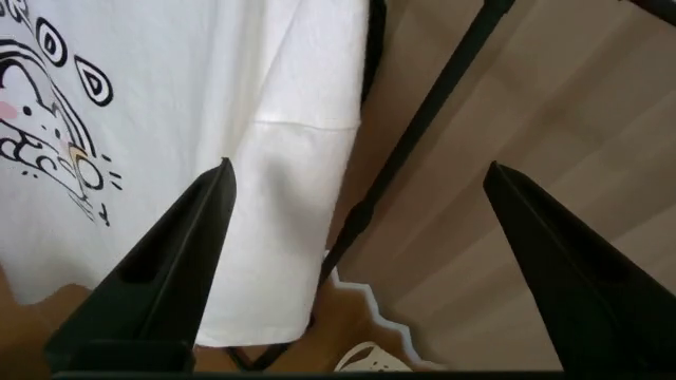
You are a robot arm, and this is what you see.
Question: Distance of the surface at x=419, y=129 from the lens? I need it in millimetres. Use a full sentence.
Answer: The distance between the lens and the surface at x=419, y=129 is 372 millimetres.

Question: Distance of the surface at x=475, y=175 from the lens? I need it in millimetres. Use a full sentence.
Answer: The distance between the lens and the surface at x=475, y=175 is 800 millimetres.

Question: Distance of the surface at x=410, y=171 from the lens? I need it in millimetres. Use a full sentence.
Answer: The distance between the lens and the surface at x=410, y=171 is 903 millimetres.

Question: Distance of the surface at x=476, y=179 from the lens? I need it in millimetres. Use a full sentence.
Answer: The distance between the lens and the surface at x=476, y=179 is 802 millimetres.

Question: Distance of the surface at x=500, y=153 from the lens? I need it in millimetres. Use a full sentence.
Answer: The distance between the lens and the surface at x=500, y=153 is 732 millimetres.

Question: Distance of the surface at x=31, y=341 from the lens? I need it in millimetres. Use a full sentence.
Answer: The distance between the lens and the surface at x=31, y=341 is 862 millimetres.

